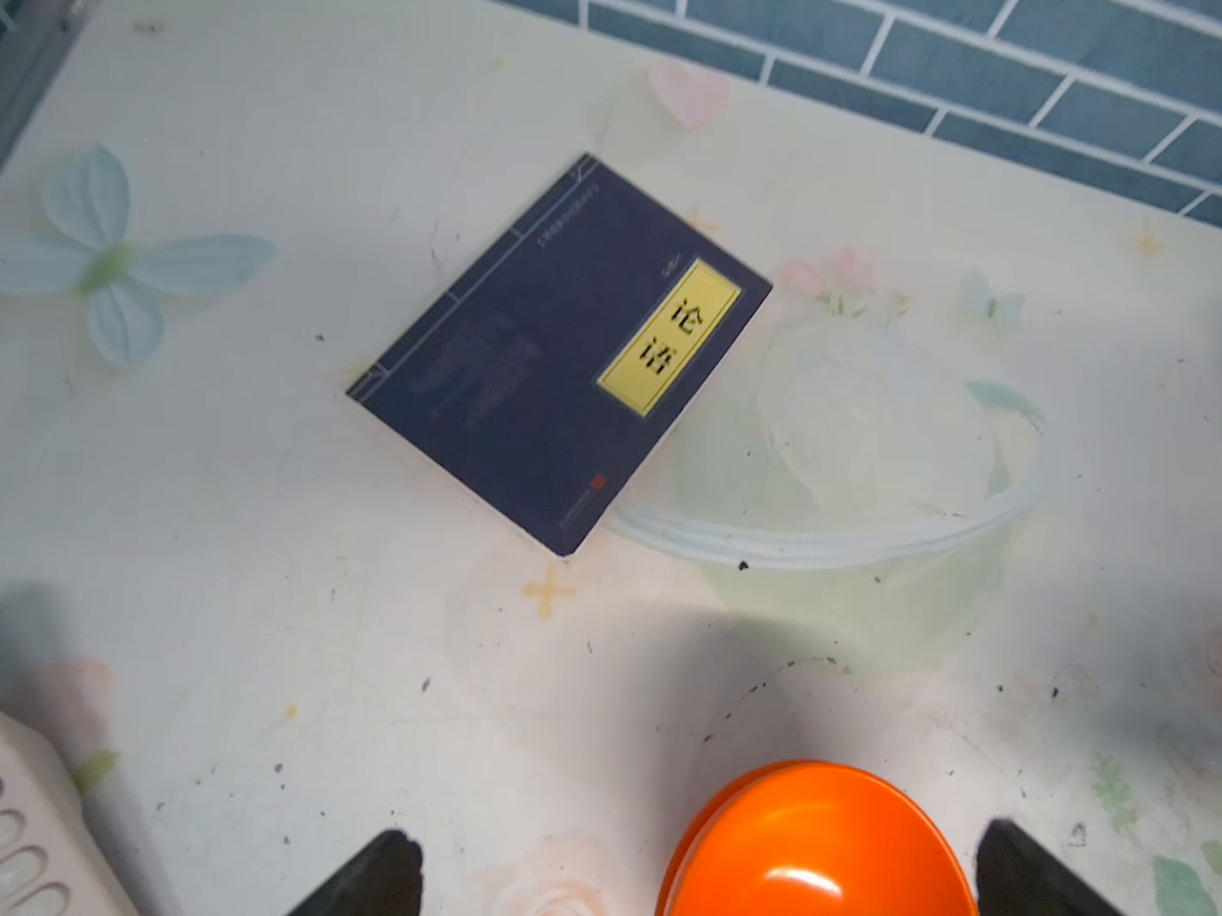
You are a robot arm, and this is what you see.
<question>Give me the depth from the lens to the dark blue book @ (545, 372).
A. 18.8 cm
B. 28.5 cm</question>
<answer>B.</answer>
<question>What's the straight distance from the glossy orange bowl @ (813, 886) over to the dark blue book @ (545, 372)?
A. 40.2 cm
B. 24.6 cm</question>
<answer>B.</answer>
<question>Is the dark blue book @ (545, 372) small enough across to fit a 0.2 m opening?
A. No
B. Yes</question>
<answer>B.</answer>
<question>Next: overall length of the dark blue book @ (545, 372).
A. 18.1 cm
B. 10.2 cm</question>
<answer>A.</answer>
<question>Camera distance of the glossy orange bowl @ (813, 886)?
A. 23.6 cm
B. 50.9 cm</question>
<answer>A.</answer>
